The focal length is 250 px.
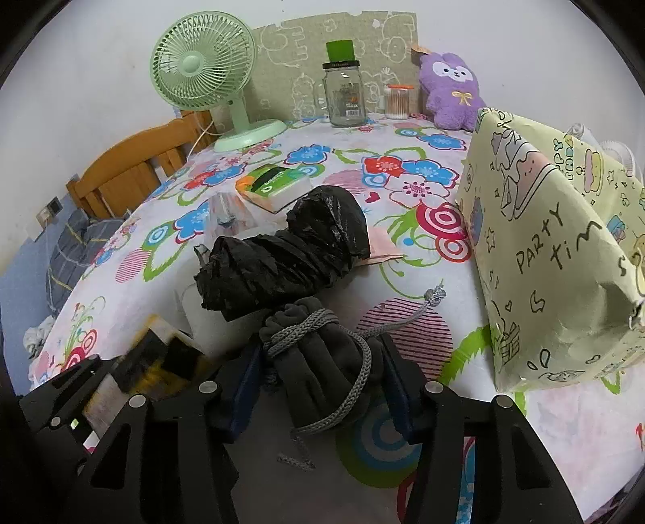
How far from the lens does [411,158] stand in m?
0.287

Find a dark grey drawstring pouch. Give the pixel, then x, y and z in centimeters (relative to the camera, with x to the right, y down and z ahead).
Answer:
(323, 363), at (0.1, 3.4, 9.4)

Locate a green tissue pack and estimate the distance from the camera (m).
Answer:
(278, 186), 0.226 m

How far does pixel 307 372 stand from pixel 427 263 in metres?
0.118

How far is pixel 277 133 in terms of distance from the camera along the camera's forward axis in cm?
46.0

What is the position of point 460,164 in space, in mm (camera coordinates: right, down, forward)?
(183, -147, 263)

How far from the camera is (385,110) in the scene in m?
0.450

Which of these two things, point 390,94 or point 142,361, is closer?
point 142,361

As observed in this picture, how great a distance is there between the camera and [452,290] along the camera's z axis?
0.146 m

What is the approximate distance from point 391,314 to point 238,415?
0.104 meters

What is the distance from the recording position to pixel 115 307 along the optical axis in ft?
0.616

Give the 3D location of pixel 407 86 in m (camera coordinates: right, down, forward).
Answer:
(0.177, -0.386, 0.373)

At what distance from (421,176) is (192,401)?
0.285m

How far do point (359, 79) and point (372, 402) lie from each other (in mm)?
504

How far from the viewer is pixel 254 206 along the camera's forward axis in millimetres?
254

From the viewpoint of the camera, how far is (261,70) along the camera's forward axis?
44.5cm

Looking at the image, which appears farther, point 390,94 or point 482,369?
point 390,94

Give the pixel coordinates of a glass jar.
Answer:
(343, 93)

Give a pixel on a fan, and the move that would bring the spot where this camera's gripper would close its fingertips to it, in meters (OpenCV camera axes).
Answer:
(210,77), offset (-0.193, -0.383, 0.166)

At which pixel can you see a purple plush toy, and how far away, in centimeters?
(452, 93), 33.3 centimeters

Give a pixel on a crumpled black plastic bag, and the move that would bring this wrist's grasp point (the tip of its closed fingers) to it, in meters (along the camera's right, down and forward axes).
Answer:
(282, 258), offset (-0.020, -0.045, -0.009)

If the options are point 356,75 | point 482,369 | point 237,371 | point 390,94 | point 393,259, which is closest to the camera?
point 237,371

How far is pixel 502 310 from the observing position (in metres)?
0.099
